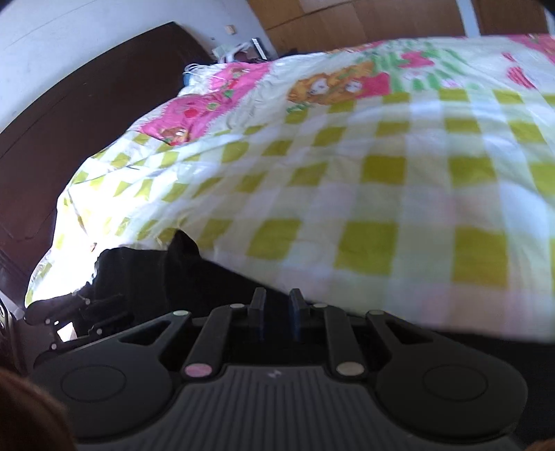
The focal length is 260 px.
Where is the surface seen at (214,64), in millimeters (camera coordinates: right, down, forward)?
(-317, -868, 1119)

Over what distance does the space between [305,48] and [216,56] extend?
100.9 cm

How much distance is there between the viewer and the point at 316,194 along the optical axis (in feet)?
0.970

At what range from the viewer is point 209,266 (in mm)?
281

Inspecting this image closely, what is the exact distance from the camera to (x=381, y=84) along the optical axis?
441 mm

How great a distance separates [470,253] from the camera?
0.545 ft

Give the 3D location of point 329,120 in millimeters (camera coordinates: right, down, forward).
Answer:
(96, -199, 428)

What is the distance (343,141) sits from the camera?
0.355m

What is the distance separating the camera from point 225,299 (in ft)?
0.811

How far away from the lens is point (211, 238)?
1.096ft

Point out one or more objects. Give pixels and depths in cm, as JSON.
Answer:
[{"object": "black pants", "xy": [156, 278], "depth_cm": 32.2}, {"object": "dark headboard", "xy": [69, 121], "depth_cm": 72.3}]

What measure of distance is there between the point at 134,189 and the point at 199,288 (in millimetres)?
440

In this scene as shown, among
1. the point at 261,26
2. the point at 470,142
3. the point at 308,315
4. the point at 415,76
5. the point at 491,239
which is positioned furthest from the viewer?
the point at 261,26

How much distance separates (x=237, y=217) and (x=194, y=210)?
11.4cm

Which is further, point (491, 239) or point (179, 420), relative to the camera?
point (491, 239)

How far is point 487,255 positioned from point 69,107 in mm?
1264

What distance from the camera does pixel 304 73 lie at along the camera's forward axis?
2.481 feet
